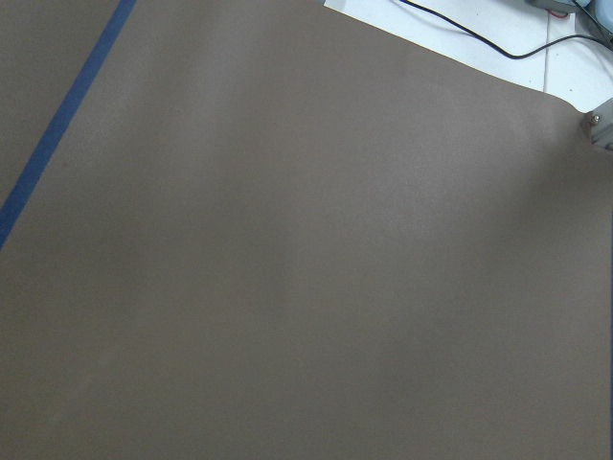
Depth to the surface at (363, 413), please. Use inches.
10.0

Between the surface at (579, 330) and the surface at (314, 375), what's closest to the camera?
surface at (314, 375)

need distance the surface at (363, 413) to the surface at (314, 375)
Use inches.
1.4

